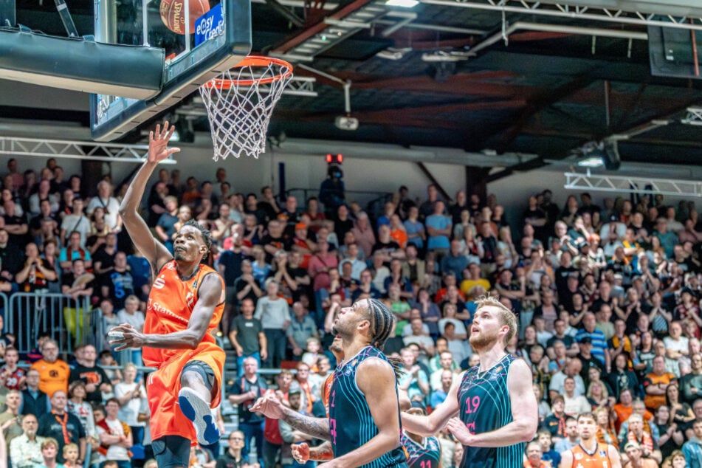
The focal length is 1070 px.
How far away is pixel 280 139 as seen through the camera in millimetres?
20297

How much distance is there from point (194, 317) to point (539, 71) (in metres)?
13.7

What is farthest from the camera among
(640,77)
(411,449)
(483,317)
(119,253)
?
(640,77)

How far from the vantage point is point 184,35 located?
23.5ft

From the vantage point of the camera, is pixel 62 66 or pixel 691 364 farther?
pixel 691 364

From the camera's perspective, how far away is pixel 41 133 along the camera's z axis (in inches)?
726

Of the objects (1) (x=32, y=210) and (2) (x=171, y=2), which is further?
(1) (x=32, y=210)

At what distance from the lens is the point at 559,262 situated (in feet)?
66.7

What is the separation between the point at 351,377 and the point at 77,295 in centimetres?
1081

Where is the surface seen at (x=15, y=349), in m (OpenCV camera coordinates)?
(-4.56, 1.57, 14.53)

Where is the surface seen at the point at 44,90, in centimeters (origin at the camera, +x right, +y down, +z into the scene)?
(-554, -260, 1938)

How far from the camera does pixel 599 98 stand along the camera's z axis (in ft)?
67.2

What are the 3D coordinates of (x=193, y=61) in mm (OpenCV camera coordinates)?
(-1017, -1110, 6895)

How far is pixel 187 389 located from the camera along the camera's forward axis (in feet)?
21.3

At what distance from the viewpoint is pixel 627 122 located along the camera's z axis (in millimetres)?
20875

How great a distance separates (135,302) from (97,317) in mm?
804

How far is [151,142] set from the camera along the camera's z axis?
7.18 meters

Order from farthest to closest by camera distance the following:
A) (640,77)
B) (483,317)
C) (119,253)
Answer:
(640,77) > (119,253) > (483,317)

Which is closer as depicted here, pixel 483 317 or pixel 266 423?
pixel 483 317

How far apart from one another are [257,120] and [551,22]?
726 cm

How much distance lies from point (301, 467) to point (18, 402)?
12.9 feet

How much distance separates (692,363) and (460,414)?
40.7 feet

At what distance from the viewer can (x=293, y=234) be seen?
18.5m
